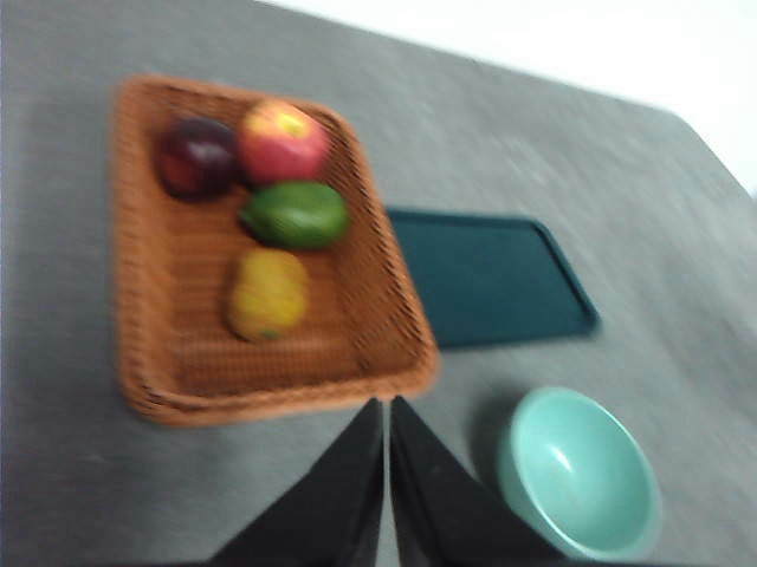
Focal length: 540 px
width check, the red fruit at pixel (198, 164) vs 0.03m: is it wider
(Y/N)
Y
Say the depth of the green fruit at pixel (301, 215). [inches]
16.0in
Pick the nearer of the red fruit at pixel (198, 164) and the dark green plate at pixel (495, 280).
the red fruit
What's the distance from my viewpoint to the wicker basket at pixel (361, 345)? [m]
0.410m
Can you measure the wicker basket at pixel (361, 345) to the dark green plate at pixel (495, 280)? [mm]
193mm
